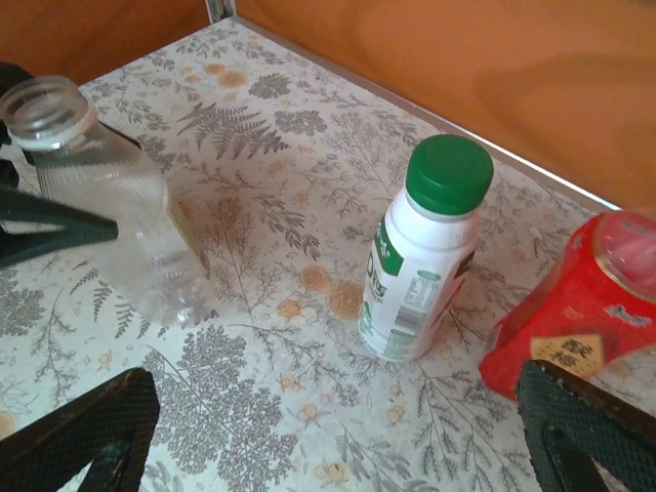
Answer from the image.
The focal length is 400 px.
> Quick one: tapping the white bottle at pixel x=415, y=273 to move it farther from the red bottle at pixel x=570, y=313. left or right side, as seen in the image?
right
> A tool is carried from the red bottle at pixel x=570, y=313 straight over to the white bottle at pixel x=415, y=273. Does it head left or right in the picture?
left
> If each object's y is its pixel distance from the top edge of the image, which is farther from zero, the white bottle at pixel x=415, y=273 or the green cap at pixel x=450, y=172?
the white bottle
> To back away from the green cap at pixel x=450, y=172, should the gripper move toward the left or right side of the image?
left
